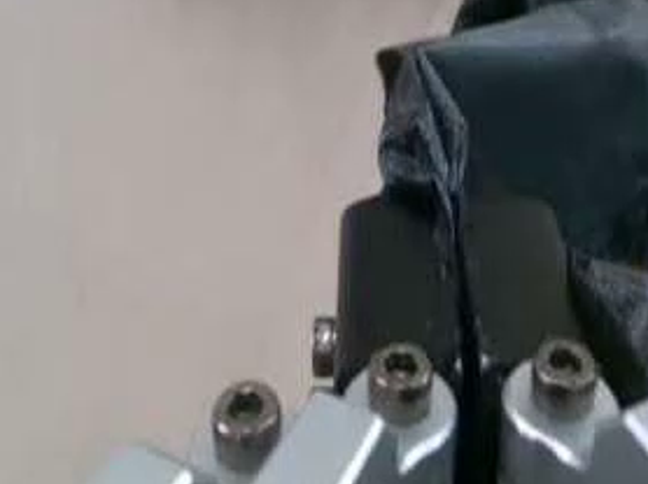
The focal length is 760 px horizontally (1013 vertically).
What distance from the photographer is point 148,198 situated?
550mm

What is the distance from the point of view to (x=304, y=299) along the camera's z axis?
58.8 centimetres

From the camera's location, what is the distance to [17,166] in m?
0.527

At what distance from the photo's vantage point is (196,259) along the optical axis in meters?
0.567

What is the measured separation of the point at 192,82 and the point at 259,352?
164 millimetres

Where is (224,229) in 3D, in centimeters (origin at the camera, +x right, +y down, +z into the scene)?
(-7.2, -0.7, 56.6)

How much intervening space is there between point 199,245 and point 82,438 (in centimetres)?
13.9

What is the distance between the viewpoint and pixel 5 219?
1.749 feet

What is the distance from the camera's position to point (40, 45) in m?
0.513

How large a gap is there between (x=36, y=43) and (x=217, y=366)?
219mm

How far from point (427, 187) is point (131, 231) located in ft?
1.498

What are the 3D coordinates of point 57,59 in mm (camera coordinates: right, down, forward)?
(-180, -93, 517)

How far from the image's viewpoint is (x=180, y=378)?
1.916ft

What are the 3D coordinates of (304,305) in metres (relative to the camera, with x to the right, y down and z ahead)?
(-0.014, 0.037, 0.588)

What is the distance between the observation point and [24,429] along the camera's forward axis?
567mm

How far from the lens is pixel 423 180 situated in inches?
4.87
